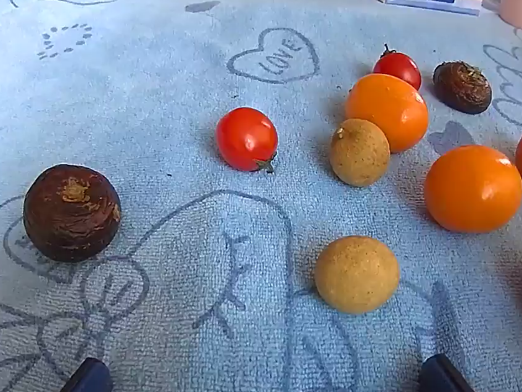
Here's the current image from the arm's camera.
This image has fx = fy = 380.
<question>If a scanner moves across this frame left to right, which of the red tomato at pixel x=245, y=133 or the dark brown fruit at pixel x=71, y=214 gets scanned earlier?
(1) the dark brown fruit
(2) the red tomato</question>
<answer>1</answer>
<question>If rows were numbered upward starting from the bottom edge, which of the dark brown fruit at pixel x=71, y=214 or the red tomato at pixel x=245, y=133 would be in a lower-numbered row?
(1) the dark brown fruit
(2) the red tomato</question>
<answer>1</answer>
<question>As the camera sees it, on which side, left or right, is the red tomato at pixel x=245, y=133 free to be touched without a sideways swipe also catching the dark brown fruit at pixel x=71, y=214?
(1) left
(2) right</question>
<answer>2</answer>
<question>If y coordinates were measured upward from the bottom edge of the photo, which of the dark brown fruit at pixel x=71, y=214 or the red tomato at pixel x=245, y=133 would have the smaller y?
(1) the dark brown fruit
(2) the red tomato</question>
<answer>1</answer>
